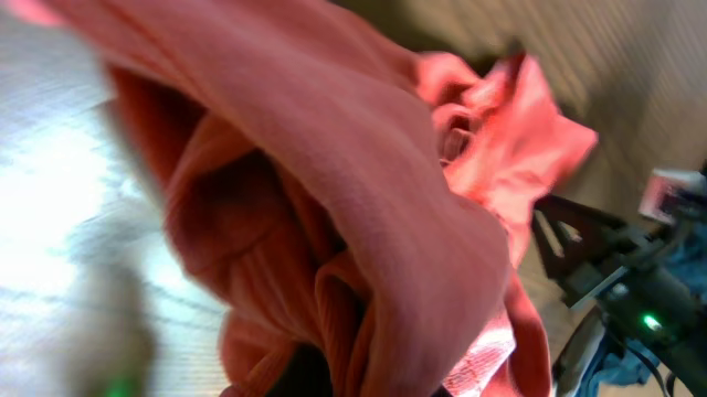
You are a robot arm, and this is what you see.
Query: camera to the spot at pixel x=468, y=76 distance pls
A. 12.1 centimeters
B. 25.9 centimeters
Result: B
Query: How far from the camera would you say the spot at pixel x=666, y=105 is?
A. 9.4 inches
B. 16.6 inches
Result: B
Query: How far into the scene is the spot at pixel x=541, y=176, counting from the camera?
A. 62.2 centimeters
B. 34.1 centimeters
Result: B
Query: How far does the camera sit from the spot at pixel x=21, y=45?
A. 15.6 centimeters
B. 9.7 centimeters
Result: A
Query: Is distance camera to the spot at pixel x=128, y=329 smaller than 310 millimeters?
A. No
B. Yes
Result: B
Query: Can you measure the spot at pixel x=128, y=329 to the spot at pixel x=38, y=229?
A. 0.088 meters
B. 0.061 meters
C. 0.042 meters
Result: A
